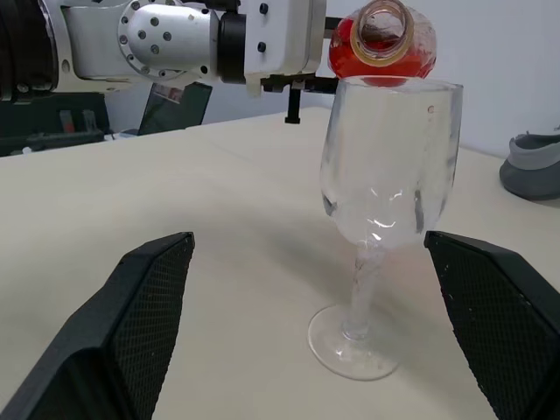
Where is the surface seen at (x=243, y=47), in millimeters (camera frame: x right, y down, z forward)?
(-21, -113, 238)

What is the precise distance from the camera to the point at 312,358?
235 millimetres

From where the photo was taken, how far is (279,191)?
458 mm

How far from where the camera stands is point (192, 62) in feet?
0.783

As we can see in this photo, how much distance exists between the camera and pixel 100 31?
232 millimetres

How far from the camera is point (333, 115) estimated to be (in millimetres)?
172

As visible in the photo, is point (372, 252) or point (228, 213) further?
point (228, 213)

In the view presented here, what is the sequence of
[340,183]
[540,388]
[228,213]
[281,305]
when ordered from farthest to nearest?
[228,213] > [281,305] > [340,183] > [540,388]

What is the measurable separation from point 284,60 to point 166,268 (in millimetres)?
149

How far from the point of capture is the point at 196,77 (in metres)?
0.253

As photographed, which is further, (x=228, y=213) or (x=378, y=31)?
(x=228, y=213)

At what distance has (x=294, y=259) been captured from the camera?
0.330 metres

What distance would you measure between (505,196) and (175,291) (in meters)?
0.505

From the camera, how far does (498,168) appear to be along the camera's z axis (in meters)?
0.545

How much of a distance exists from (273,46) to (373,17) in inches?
2.27

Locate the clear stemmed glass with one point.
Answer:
(385,176)

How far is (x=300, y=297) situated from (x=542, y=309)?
230 mm

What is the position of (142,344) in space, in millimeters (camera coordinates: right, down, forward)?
(-25, 26, 66)
